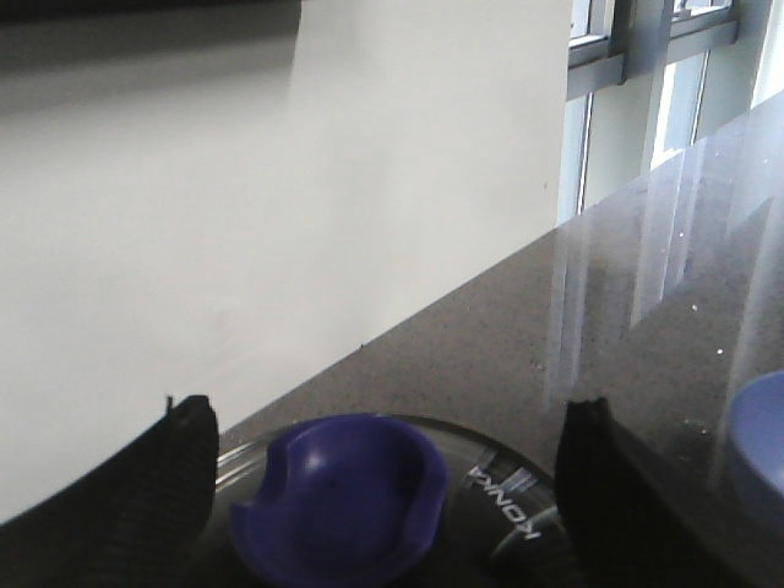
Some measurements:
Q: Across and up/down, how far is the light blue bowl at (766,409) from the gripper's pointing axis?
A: Right 10.5 inches, then down 6.7 inches
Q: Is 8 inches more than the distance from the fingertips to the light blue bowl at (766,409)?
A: Nope
